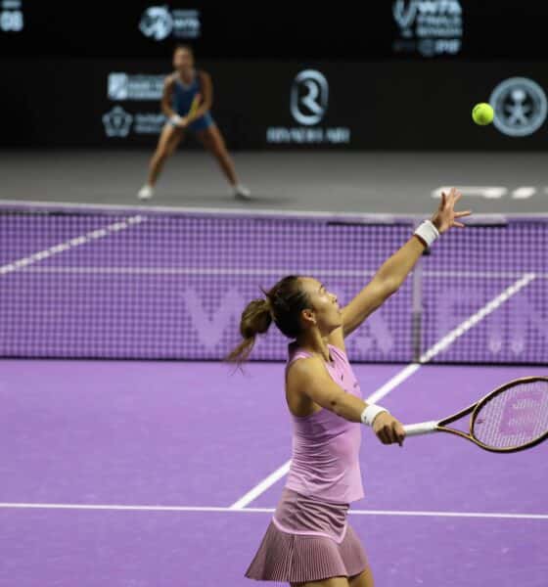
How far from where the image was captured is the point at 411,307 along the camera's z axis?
21.4 meters

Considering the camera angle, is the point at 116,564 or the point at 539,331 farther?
the point at 539,331

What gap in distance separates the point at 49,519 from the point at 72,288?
10211 mm

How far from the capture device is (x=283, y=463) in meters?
14.5

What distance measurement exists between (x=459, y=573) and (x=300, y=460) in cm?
263

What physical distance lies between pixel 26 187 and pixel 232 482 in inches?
882

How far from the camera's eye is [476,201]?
3419 cm

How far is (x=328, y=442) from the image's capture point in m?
8.82

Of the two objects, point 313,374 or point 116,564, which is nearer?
point 313,374

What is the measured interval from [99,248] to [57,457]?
12.0 metres

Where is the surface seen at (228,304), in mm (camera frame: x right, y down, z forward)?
(-318, 79, 21656)

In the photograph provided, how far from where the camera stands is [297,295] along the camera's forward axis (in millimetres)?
8734

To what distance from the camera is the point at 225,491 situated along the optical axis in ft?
44.5

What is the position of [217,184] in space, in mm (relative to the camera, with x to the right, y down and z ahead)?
(-681, -1320, 37437)

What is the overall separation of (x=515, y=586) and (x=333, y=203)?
22.6m

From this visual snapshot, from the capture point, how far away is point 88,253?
26.0 m

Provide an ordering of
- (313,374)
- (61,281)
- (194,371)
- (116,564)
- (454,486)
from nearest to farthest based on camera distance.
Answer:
(313,374)
(116,564)
(454,486)
(194,371)
(61,281)

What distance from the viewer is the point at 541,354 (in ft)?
63.7

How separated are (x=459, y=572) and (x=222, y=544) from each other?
3.70ft

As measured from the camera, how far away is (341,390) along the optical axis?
329 inches

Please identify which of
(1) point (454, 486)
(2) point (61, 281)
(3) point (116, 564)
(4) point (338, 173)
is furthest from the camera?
(4) point (338, 173)

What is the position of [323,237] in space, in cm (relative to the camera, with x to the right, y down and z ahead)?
(45, -51, 2803)

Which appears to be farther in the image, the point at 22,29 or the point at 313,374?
the point at 22,29
